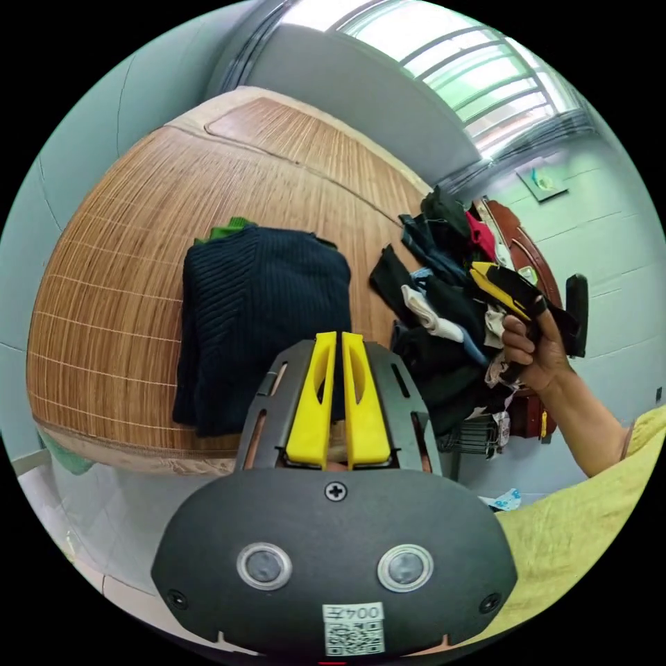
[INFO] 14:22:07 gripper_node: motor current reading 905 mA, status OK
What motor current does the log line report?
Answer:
The log line reports a motor current of 905 mA.
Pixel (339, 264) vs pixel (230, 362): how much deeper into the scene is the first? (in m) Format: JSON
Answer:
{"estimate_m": 0.102}
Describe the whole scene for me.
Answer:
A bed covered with a brown woven mat stands in a room with pale walls and a bright barred window. Dark folded clothing lies on the mat, with a messy pile of mostly dark clothes to its right. A black gripper with yellow fingers is in the foreground, and a person in yellow is holding another yellow and black device on the right.
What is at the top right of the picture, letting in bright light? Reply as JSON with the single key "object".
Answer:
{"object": "window"}
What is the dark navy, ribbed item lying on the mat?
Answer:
A folded knitted sweater
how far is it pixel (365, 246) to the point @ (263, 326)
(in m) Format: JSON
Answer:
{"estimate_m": 0.373}
